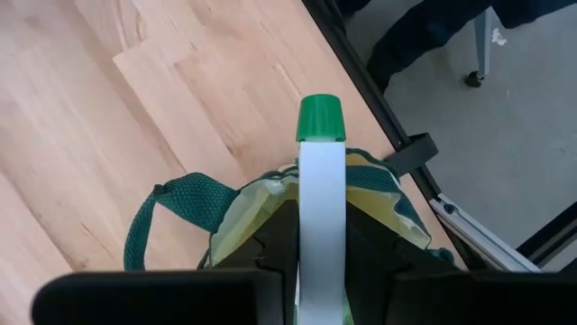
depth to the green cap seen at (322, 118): 0.09 m
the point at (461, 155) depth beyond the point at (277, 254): 1.20 m
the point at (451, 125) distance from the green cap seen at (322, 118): 1.37 m
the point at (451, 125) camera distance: 1.27 m
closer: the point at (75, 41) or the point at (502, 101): The point at (75, 41)
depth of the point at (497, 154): 1.29 m
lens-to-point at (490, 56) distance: 1.30 m
